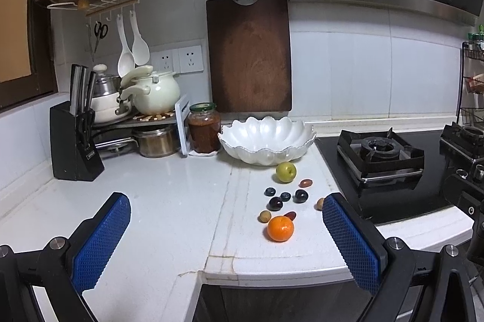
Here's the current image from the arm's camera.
What is the length of the jar @ (204, 119) at its widest or tallest, whichever is longer? [mm] Reply in plain English.
Looks like 155mm.
Quick one: depth of the knife block? [mm] Reply in plain English.
Its depth is about 556mm.
The wooden cutting board less wide than 500mm? Reply YES or NO.
YES
What's the actual width across the jar @ (204, 119)? [mm] Reply in plain English.
roughly 94mm
Distance of the wooden cutting board from the lens? [mm] Reply in plain English.
About 710mm from the camera.
